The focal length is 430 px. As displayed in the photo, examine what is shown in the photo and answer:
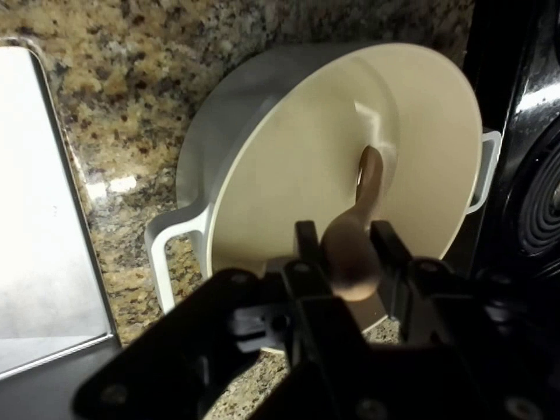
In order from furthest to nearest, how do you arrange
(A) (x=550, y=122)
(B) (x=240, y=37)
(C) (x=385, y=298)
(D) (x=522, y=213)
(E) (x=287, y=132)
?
(D) (x=522, y=213), (A) (x=550, y=122), (E) (x=287, y=132), (B) (x=240, y=37), (C) (x=385, y=298)

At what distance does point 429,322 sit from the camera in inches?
4.04

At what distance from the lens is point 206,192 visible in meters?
0.25

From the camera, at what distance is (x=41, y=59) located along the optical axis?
0.26 m

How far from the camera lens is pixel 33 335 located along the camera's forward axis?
50.3cm

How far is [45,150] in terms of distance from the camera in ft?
1.38

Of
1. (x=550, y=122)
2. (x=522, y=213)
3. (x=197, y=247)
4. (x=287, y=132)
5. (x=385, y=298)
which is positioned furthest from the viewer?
(x=522, y=213)

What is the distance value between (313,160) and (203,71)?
0.13 metres

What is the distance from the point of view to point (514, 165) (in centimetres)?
49.4

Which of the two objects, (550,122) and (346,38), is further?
(550,122)

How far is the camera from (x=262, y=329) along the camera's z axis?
12.0 centimetres

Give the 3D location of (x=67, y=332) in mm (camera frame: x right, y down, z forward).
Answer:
(-265, 153, 526)

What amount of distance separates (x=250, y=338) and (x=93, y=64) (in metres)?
0.23

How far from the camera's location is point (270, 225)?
1.314 ft

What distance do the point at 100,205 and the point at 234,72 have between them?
0.464 feet

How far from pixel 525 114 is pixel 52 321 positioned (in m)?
0.59

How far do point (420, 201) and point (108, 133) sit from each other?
279 mm

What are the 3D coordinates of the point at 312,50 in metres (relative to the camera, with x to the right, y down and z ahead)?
(0.021, -0.105, 0.282)

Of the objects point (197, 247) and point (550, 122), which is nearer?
point (197, 247)

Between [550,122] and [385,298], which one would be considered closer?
[385,298]

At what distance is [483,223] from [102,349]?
1.617 ft

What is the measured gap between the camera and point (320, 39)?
1.167ft

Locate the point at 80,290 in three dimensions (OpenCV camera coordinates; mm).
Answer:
(-241, 98, 510)
